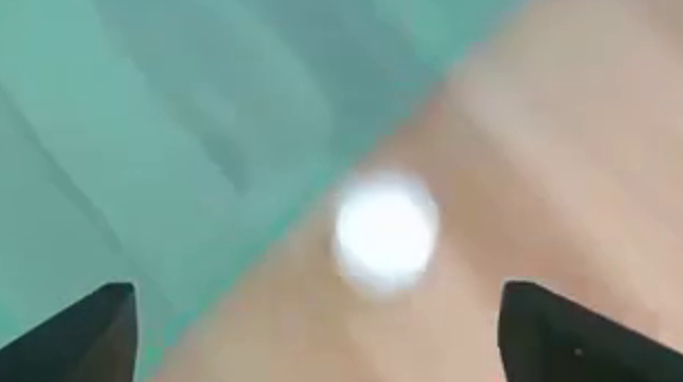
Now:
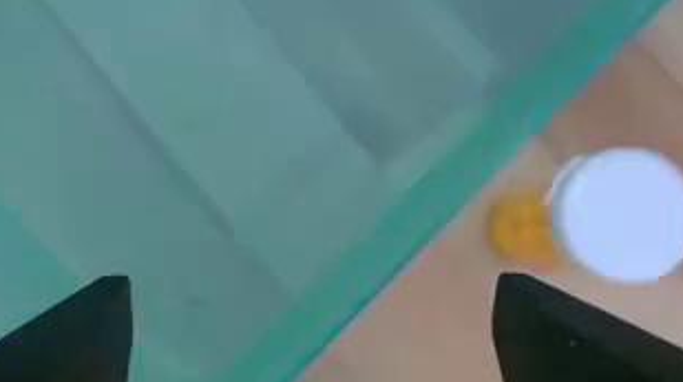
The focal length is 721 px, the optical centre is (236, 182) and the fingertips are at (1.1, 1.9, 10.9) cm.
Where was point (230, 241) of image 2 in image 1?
[118, 255]
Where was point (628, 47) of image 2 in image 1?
[439, 99]
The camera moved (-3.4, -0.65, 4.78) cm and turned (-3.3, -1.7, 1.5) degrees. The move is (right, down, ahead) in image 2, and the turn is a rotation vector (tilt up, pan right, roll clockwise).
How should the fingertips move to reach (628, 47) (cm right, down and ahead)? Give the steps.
Match in image 1: (439, 99)
Lens distortion: small
Without the rotation = (439, 99) rotated by (3.3, 1.7, -1.5) degrees = (461, 50)
Shift in x = 461 - 628 = -167 px
Pixels from centre = 461 - 236 = 225 px
Depth = (focal length · move right - pixels from centre · move ahead) / shift = (721 · (-3.4) - 225 · 4.78) / (-167) = (-2451.4 - 1075.5) / (-167) = -3526.9 / (-167) = 21.1 cm
Right of the camera = (x - centre x) · depth / focal length = (628 - 236) · 21.1 / 721 = 11.5 cm
Down from the camera = (y - centre y) · depth / focal length = (47 - 182) · 21.1 / 721 = -4.0 cm
Offset = (right, down, depth) - fingertips = (11.5, -4.0, 21.1) - (1.1, 1.9, 10.9) = (10.4, -5.9, 10.2) cm
Would the fingertips close on that exact spot? no
